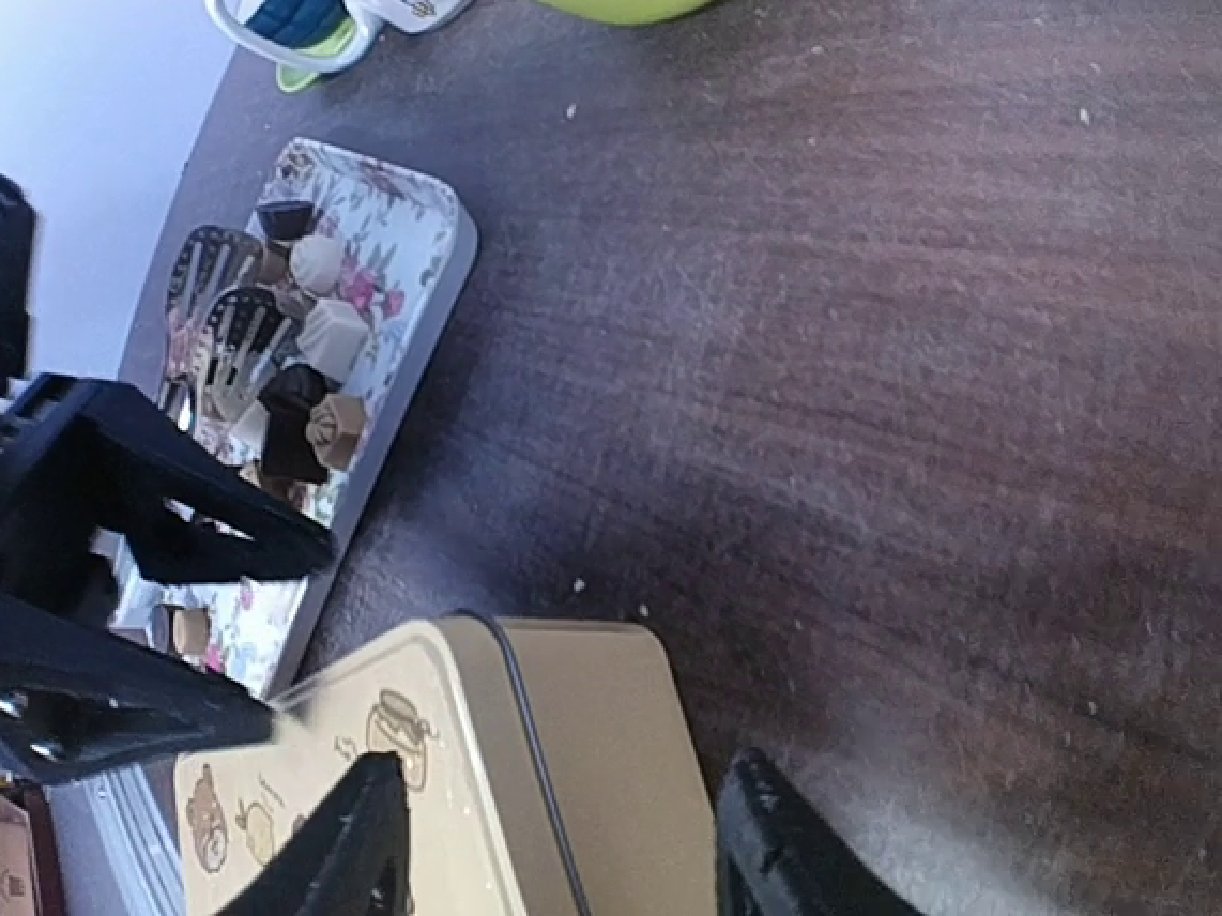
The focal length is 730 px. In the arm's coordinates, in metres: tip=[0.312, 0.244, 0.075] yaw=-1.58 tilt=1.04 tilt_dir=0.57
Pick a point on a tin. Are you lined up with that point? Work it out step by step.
Tin: pixel (516, 745)
Where the gripper would land if lowered straight down: (771, 742)
Offset right in the image ≈ -0.020 m
Offset up in the image ≈ 0.005 m
Image right, in the arm's axes = (cos(yaw), sin(yaw)) = (cos(-1.58), sin(-1.58)) = (-0.009, -1.000)
Image up, in the arm's axes = (-sin(yaw), cos(yaw)) = (1.000, -0.009)
Move = offset right * image right + offset up * image up = -0.020 * (-0.009, -1.000) + 0.005 * (1.000, -0.009) = (0.005, 0.020) m
Target = tip + move = (0.312, 0.244) + (0.005, 0.020) = (0.317, 0.264) m
Length of the move = sqrt(0.005^2 + 0.020^2) = 0.021 m
Lined up (within 0.02 m)? 0.021 >= 0.02, so no
